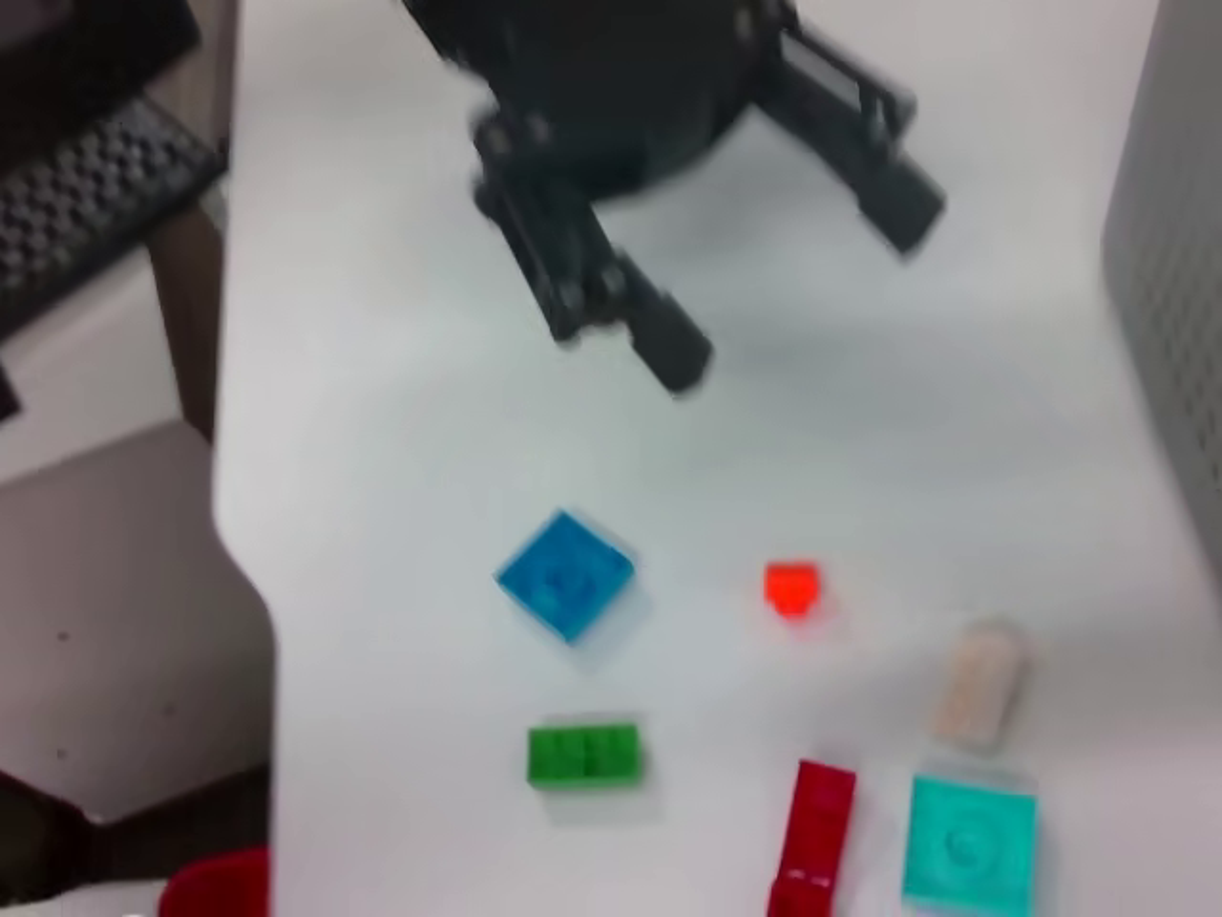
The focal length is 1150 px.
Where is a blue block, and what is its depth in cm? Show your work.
Position in the image: (566, 574)
Edges: (533, 614), (596, 538)
Apparent size = √((596 − 533)² + (614 − 538)²) = 99 px
Actual size ≈ 3.1 cm
Distance from the camera = focal length × actual size ÷ apparent size = 1150 × 3.1 ÷ 99 = 36.0 cm
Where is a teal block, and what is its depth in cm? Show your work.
Position in the image: (969, 864)
Edges: (907, 841), (1034, 854)
Apparent size = √((1034 − 907)² + (854 − 841)²) = 128 px
Actual size ≈ 3.1 cm
Distance from the camera = focal length × actual size ÷ apparent size = 1150 × 3.1 ÷ 128 = 27.9 cm
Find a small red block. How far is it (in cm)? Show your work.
Position in the image: (791, 583)
Edges: (766, 589), (820, 589)
Apparent size = 820 − 766 = 54 px
Actual size ≈ 1.5 cm
Distance from the camera = focal length × actual size ÷ apparent size = 1150 × 1.5 ÷ 54 = 31.9 cm
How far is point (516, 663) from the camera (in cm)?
35.4
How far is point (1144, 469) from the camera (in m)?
0.352
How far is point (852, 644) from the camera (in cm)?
33.9
